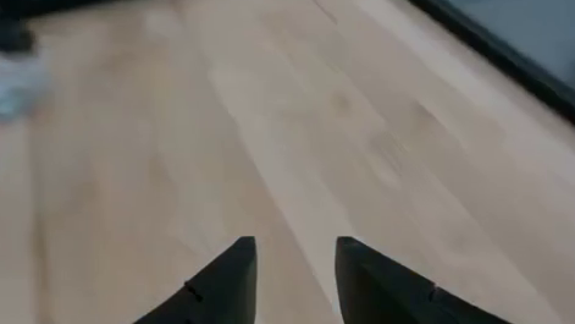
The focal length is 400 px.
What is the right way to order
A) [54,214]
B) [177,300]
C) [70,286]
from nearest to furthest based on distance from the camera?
[177,300]
[70,286]
[54,214]

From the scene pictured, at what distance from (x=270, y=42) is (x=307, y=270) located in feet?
0.994

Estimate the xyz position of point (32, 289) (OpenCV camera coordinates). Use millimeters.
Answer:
(-190, 94, 272)

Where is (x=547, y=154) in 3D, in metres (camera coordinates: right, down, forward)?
(0.238, -0.006, 0.382)

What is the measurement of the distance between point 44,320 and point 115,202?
0.348 feet

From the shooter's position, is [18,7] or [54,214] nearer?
[54,214]

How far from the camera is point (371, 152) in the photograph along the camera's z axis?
37.7 centimetres

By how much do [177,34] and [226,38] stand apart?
0.207 feet

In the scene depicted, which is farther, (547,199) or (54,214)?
(547,199)

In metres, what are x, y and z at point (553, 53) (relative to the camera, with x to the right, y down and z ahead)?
(1.237, -0.504, 1.972)

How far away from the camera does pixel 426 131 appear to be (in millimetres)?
398

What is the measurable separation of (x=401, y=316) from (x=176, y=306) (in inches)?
1.51

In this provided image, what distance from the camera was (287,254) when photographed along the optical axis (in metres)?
0.302

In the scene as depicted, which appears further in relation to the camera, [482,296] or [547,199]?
[547,199]

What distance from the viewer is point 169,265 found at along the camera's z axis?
291 millimetres

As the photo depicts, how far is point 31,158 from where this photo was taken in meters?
0.357

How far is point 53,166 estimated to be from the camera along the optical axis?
35.0 cm

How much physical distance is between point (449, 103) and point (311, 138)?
15.5 centimetres

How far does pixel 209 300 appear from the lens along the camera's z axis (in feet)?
0.219

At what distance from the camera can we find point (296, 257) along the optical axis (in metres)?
0.301

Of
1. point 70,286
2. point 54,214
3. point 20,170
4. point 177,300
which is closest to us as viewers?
point 177,300

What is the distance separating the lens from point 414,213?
0.333 m

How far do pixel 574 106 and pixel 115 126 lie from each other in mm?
452
